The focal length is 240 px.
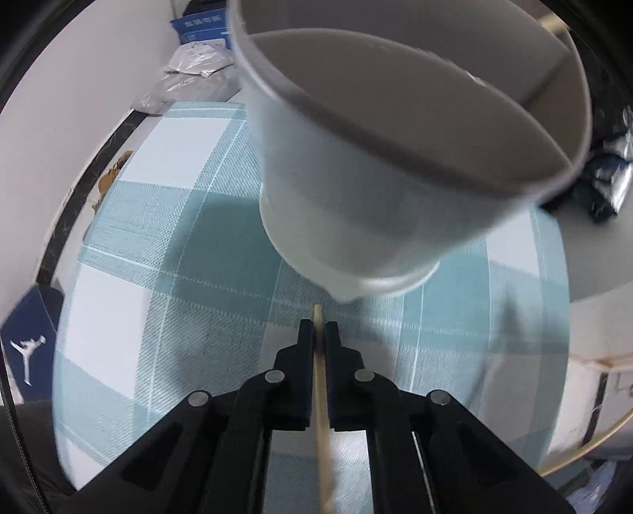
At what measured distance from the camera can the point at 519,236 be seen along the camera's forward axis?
0.158 meters

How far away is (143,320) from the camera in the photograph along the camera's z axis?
11.1 centimetres

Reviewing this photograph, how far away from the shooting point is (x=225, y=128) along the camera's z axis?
156 millimetres

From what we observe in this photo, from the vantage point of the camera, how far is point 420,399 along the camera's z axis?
67 mm

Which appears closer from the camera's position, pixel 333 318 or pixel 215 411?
pixel 215 411

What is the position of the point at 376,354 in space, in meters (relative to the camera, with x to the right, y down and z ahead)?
(0.033, 0.045, 0.122)

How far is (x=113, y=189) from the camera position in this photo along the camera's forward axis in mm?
130

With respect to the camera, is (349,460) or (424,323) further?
(424,323)

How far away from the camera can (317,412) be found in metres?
0.108

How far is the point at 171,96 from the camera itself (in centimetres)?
57.6

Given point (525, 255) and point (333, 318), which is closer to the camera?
point (333, 318)

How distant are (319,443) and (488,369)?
117 mm

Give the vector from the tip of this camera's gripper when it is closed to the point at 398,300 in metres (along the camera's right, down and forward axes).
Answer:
(0.047, -0.017, 0.001)

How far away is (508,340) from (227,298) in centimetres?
19.0

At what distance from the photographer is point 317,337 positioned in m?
0.114

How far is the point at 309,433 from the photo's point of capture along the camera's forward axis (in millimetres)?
106

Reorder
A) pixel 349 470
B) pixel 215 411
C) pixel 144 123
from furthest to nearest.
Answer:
pixel 144 123 → pixel 349 470 → pixel 215 411

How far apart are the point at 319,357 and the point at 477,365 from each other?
106 mm

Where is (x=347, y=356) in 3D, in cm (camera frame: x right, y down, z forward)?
(1.2, 3.4, 9.1)

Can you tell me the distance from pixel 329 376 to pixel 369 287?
63 mm

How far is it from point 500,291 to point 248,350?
0.173 metres

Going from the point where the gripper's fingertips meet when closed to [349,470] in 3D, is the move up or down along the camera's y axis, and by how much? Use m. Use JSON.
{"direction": "down", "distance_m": 0.075}

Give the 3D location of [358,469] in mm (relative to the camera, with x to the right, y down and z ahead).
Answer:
(24, 110, 100)

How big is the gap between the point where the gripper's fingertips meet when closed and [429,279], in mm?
75

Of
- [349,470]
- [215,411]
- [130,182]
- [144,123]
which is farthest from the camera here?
[144,123]

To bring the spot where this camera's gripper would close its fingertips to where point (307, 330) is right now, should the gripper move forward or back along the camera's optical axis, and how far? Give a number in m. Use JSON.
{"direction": "back", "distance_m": 0.023}

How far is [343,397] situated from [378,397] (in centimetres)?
1.1
